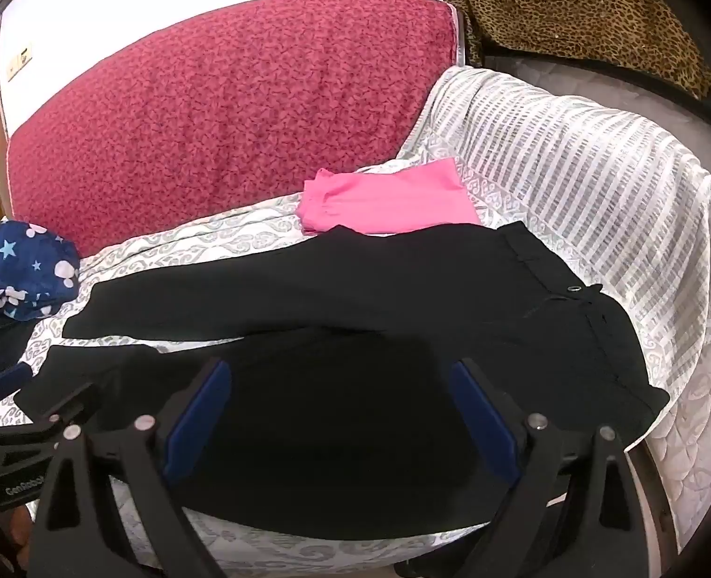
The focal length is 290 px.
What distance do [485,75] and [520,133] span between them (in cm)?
19.6

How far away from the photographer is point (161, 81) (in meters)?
0.347

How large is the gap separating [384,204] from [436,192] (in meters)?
0.106

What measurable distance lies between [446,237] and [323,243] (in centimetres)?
17.7

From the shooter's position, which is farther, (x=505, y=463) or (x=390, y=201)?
(x=390, y=201)

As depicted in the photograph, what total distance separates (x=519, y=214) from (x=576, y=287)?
17.4 centimetres

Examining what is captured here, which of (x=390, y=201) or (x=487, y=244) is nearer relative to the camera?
(x=487, y=244)

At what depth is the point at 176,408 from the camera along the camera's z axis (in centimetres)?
7.4

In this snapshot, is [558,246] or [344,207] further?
[344,207]

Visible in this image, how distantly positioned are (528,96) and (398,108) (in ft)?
0.878

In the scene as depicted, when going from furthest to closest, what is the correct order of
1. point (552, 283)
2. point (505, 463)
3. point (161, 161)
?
1. point (161, 161)
2. point (552, 283)
3. point (505, 463)

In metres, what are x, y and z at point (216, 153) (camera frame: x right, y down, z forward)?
(-0.265, -0.264, 0.465)

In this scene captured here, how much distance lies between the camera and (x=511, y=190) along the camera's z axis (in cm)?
40.2

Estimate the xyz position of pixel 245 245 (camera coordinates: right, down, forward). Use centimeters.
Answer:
(-20.5, -8.3, 50.7)

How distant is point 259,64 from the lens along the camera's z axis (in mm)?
392

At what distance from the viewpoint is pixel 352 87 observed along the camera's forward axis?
1.515 ft

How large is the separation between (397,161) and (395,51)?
0.251 meters

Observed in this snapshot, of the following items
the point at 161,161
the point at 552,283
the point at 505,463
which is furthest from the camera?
the point at 161,161

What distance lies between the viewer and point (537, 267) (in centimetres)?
32.2

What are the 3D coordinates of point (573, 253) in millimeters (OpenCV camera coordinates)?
(305, -50, 315)

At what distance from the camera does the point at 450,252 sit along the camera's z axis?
14.58 inches

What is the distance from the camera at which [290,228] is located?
0.538 m

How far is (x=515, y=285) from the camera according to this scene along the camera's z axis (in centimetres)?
30.7
